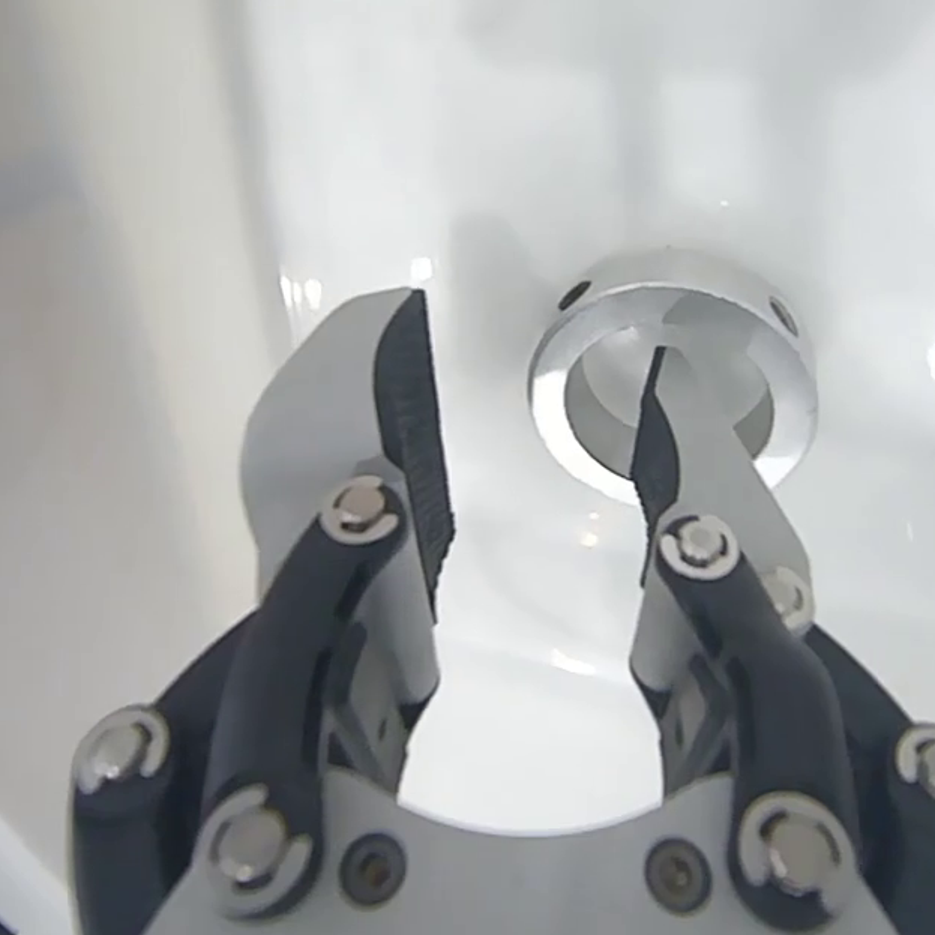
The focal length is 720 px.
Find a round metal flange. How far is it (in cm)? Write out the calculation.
Position in the image: (646, 302)
Endpoints: (530, 390), (812, 354)
Apparent span = √((812 - 530)² + (390 - 354)²) = 284 px
True span ≈ 5.0 cm
Depth = focal length × true span / apparent span = 720 × 5.0 / 284 = 12.7 cm
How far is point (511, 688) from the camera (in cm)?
21.3
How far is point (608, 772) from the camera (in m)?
0.226
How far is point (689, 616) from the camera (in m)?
0.078
